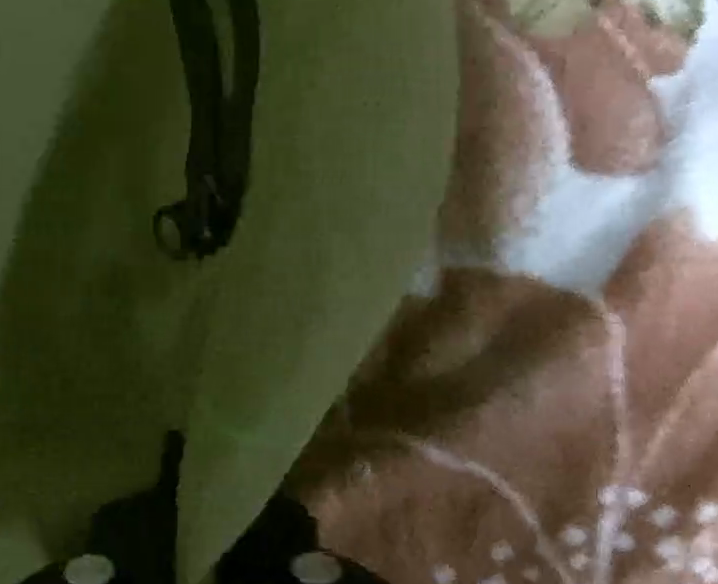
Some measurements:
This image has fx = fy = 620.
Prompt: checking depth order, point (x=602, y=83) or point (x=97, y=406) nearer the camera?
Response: point (x=97, y=406)

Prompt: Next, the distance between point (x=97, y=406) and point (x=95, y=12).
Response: about 8.7 cm

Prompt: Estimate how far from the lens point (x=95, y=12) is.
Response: about 11.8 cm

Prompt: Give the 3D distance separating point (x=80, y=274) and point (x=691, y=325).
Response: about 14.6 cm

